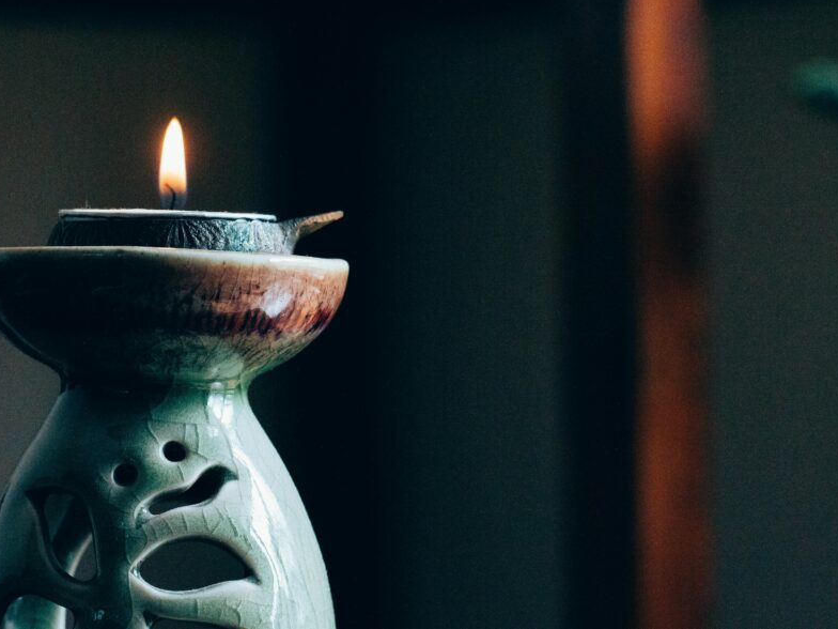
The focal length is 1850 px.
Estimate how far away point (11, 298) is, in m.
0.332
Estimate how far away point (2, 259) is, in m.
0.329
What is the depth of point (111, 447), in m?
0.337
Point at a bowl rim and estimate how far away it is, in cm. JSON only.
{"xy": [170, 255], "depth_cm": 32.2}
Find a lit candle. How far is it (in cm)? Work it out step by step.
Position in the image: (182, 220)
Endpoints: (59, 214), (339, 218)
Span in pixels = √((339 − 59)² + (218 − 214)²) = 280 px
True span ≈ 5.1 cm
Depth = focal length × true span / span in pixels = 1850 × 5.1 / 280 = 33.7 cm
